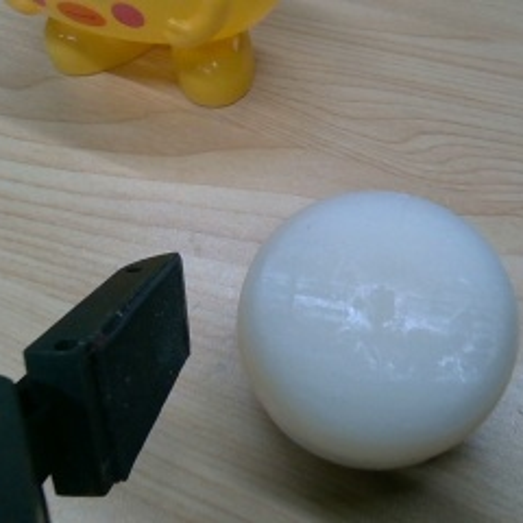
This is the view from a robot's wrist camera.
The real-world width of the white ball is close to 0.061 meters.
